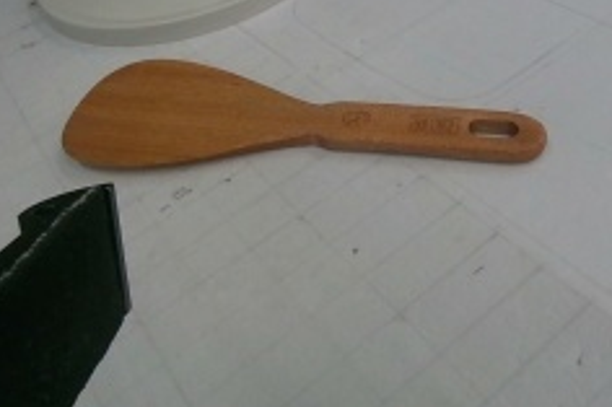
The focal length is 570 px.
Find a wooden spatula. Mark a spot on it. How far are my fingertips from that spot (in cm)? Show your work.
Where the fingertips would meet: at (376, 213), depth ≈ 11.2 cm
Wooden spatula: at (169, 112), depth ≈ 27.2 cm
Ahead = object depth − fingertip depth = 27.2 − 11.2 = 16.0 cm
Right of the fingertips ≈ -8.7 cm
Down from the fingertips ≈ -3.9 cm
Straight-line distance = √(ahead² + right² + down²) = √(16.0² + (-8.7)² + (-3.9)²) = 18.6 cm
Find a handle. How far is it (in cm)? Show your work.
Pixel: (421, 130)
Edge pixels: (323, 122), (546, 140)
Apparent size = √((546 − 323)² + (140 − 122)²) = 224 px
Physical size ≈ 9.1 cm
Depth = focal length × physical size / apparent size = 570 × 9.1 / 224 = 23.2 cm
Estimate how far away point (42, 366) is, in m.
0.069
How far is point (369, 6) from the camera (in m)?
0.319
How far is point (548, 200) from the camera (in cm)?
21.0
